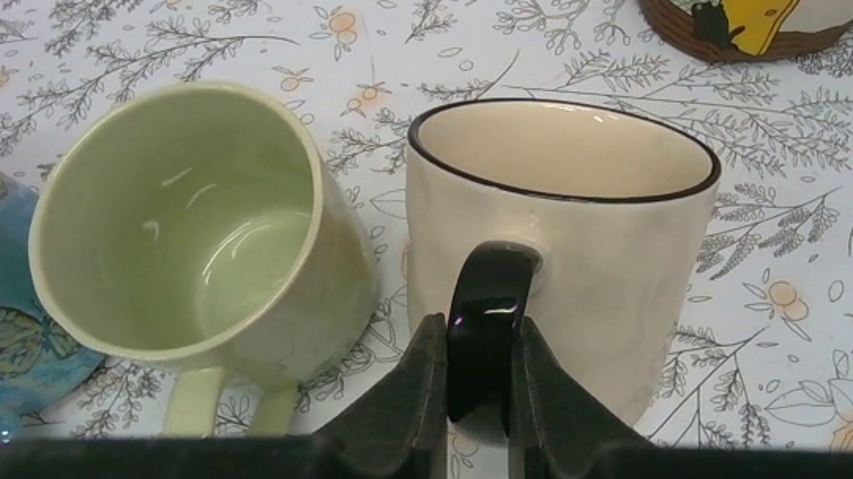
<question>depth of the blue mug seen at [35, 363]
A. 217 millimeters B. 120 millimeters C. 392 millimeters D. 66 millimeters</question>
<answer>A</answer>
<question>Before grasping the blue mug seen at [35, 363], should you move the gripper right?
A. No B. Yes</question>
<answer>A</answer>
